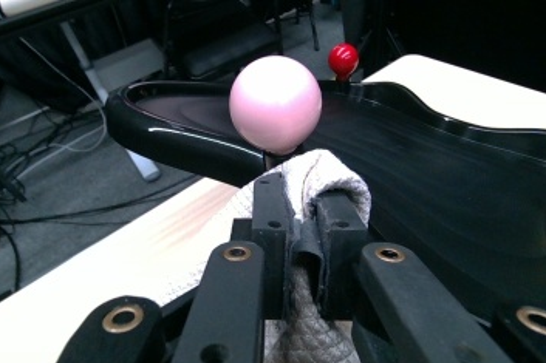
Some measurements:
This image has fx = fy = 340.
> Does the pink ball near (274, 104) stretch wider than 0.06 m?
no
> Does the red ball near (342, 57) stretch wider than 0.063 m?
no
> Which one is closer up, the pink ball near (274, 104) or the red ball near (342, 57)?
the pink ball
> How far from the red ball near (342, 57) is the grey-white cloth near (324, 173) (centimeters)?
28.5 cm
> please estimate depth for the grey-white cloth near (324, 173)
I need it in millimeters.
101 mm
